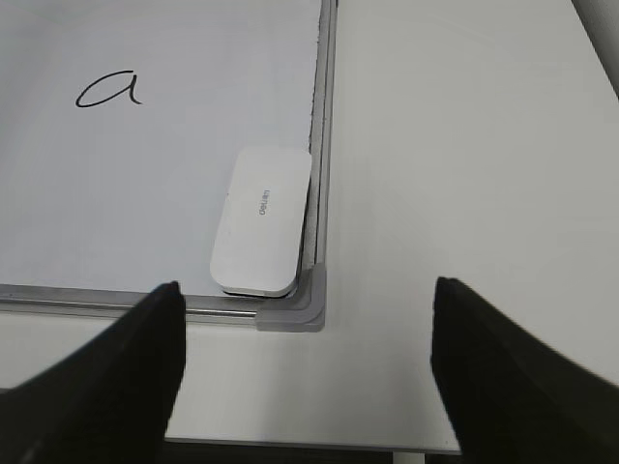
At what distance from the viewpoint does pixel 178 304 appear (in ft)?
0.365

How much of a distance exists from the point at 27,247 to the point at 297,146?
0.227 m

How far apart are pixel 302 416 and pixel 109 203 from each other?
0.226 meters

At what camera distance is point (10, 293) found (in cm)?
33.7

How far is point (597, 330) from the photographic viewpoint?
12.67 inches

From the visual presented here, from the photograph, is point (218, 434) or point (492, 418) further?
point (218, 434)

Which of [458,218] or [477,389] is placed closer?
[477,389]

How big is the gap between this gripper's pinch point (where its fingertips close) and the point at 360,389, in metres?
0.205

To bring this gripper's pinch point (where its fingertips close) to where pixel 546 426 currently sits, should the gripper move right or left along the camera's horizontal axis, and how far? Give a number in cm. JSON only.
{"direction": "right", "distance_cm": 3.5}

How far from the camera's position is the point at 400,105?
45.5cm

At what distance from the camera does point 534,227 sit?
372mm

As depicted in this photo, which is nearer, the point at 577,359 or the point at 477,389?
the point at 477,389

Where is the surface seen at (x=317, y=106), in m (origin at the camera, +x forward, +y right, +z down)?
(0.447, 0.006, -0.101)

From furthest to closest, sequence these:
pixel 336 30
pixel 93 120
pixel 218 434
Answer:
pixel 336 30, pixel 93 120, pixel 218 434

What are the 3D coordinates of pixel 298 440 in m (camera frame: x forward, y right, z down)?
(0.288, -0.008, 0.136)

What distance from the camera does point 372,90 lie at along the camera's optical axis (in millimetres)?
468

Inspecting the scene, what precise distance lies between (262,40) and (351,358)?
35.2 centimetres

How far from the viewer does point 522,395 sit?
7.7 centimetres

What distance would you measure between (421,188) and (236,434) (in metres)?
0.233

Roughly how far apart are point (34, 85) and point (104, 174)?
5.96 inches

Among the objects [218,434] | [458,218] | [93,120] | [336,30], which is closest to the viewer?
[218,434]

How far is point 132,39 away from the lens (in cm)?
51.4

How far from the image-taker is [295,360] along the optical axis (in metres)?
0.315

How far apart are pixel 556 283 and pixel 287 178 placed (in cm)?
21.0

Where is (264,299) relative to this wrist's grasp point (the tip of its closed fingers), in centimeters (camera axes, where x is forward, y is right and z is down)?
(20.6, -3.1, 3.3)

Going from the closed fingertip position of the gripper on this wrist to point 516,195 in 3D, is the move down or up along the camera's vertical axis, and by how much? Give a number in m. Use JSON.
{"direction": "up", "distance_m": 0.041}

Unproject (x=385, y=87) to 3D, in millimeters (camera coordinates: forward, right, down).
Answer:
(471, 73, -126)
